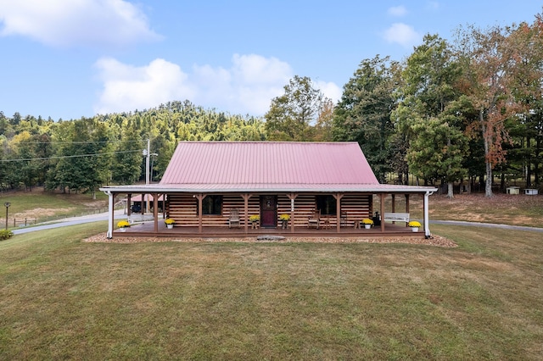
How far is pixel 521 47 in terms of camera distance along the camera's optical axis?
989 inches

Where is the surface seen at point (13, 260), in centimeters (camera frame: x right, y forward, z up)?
(-887, 1048, -275)

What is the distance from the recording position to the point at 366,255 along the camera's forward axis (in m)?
11.3

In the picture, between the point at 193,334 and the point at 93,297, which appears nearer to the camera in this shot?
the point at 193,334

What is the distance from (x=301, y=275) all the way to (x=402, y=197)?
94.3ft

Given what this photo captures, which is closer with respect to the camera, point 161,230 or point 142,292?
point 142,292

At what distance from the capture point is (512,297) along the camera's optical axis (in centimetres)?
787

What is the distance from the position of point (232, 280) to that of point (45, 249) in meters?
8.22

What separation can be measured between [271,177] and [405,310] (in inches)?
443

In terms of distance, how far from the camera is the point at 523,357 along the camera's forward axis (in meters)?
5.38

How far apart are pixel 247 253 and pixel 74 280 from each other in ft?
17.8

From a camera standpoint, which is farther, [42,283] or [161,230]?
[161,230]

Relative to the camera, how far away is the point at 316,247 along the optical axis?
41.0 feet

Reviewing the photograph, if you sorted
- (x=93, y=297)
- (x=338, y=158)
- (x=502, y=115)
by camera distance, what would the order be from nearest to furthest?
(x=93, y=297) < (x=338, y=158) < (x=502, y=115)

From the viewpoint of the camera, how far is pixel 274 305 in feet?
23.4

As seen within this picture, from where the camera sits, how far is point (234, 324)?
6281 millimetres

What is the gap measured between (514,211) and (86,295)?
2733cm

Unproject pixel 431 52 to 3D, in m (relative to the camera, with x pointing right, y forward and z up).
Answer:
(15.23, 29.08, 12.24)

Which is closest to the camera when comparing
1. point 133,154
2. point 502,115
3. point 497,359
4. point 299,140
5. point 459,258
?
point 497,359

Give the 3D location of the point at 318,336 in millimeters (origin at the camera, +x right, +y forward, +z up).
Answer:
(909, 5895, -3005)

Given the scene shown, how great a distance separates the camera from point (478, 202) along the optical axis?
86.1 ft

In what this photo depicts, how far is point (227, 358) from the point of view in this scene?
5.21 meters

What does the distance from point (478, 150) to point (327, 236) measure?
25.4 meters
